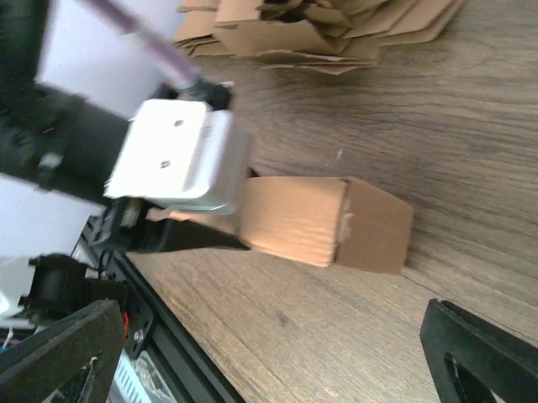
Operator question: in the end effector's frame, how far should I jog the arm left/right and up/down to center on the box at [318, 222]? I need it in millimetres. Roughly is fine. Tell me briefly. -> It's 27 millimetres to the right and 23 millimetres down.
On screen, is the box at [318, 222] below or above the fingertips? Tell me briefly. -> The box at [318, 222] appears above the fingertips in the camera image.
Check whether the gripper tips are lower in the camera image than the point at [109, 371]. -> No.
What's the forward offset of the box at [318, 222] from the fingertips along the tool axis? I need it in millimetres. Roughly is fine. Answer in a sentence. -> For the fingertips to be even with the box at [318, 222], the arm must advance 101 millimetres.
